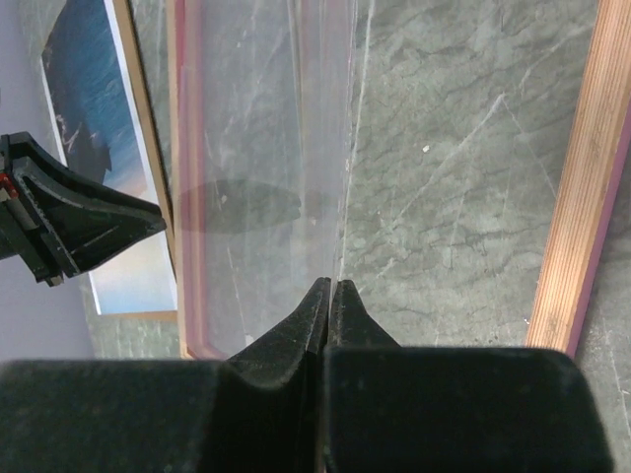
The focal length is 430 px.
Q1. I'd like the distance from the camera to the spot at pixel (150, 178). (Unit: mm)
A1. Roughly 460 mm

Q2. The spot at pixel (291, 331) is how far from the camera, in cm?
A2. Roughly 9.5 cm

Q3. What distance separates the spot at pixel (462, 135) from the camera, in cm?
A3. Roughly 20.2 cm

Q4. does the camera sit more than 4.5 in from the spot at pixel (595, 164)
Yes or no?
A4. Yes

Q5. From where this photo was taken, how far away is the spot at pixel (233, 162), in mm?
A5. Roughly 351 mm

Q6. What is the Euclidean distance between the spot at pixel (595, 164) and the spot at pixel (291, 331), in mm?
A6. Roughly 128 mm

